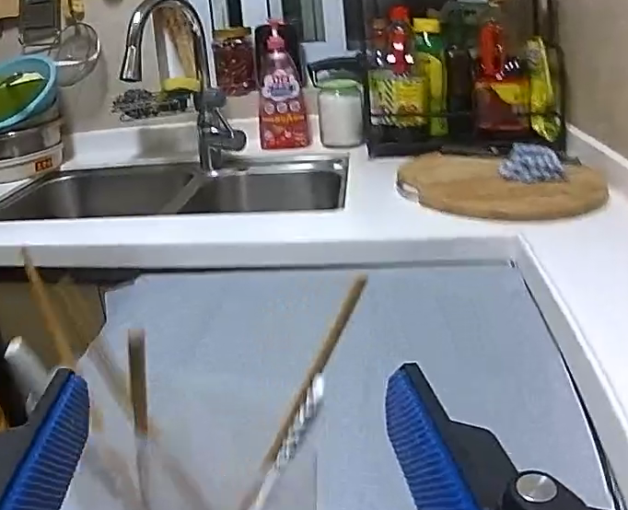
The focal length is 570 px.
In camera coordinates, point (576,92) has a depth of 955mm.
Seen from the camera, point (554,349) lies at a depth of 528mm.
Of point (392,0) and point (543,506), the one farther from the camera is point (392,0).
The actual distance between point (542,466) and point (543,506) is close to 368mm.
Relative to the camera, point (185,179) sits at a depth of 1157mm.
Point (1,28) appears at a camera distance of 1189mm.
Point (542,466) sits 394mm from the camera.
